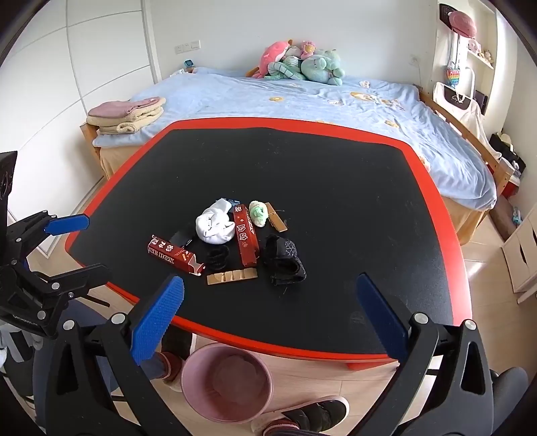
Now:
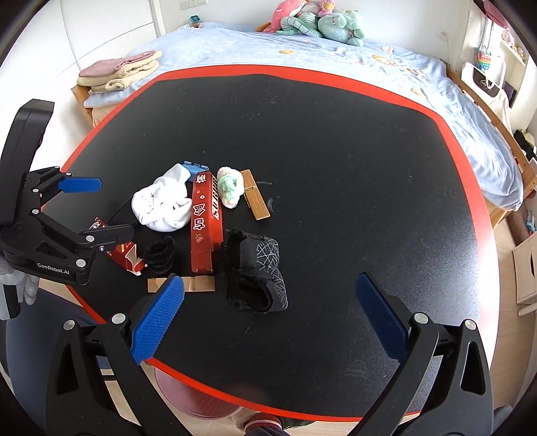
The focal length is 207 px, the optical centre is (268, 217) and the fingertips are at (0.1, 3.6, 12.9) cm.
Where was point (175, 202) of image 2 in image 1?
[223, 224]
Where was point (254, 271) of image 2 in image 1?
[286, 256]
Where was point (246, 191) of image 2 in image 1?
[269, 215]
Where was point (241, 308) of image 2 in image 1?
[277, 284]
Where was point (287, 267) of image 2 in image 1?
[302, 257]
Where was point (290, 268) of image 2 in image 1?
[304, 257]
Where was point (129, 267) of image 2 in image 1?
[191, 270]
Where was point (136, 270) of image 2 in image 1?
[197, 272]
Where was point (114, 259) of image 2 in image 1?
[177, 266]
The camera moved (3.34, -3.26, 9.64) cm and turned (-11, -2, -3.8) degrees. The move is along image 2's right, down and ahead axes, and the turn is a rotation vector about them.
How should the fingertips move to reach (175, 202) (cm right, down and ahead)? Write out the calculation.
In image 1: (223, 224)
Lens distortion: too large to triangulate
Depth by eye ≈ 16.2 cm
Right of the camera ≈ -7.9 cm
Down from the camera ≈ -1.3 cm
Offset = (right, down, depth) - fingertips = (-7.9, -1.3, 16.2) - (0.1, 3.6, 12.9) = (-8.0, -4.9, 3.3) cm
Would the fingertips close on that exact spot? no
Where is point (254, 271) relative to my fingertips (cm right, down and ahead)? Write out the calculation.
In image 1: (286, 256)
Lens distortion: small
Corrected for the turn = (286, 256) rotated by (11, 2, 3.8) degrees = (292, 217)
Disparity in y = 217 - 271 = -54 px
Pixels from centre = 217 - 217 = 0 px
Depth = (focal length · move down - pixels from centre · move ahead) / disparity = (207 · (-3.26) - 0 · 9.64) / (-54) = (-674.82 - 0) / (-54) = -674.82 / (-54) = 12.5 cm
Right of the camera = (x - centre x) · depth / focal length = (254 - 268) · 12.5 / 207 = -0.8 cm
Down from the camera = (y - centre y) · depth / focal length = (271 - 217) · 12.5 / 207 = 3.3 cm
Offset = (right, down, depth) - fingertips = (-0.8, 3.3, 12.5) - (0.1, 3.6, 12.9) = (-0.9, -0.3, -0.4) cm
Would the fingertips close on that exact spot? yes
